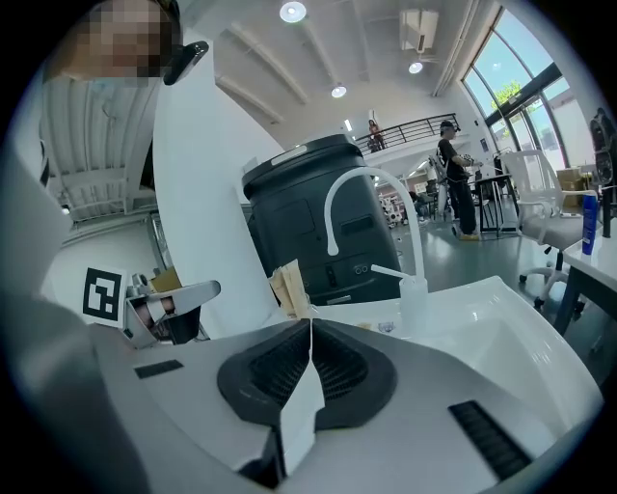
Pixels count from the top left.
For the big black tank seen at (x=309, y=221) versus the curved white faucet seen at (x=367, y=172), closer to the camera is the curved white faucet.
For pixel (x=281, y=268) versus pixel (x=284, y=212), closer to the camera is pixel (x=281, y=268).
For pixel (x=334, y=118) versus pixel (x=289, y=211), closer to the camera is pixel (x=289, y=211).
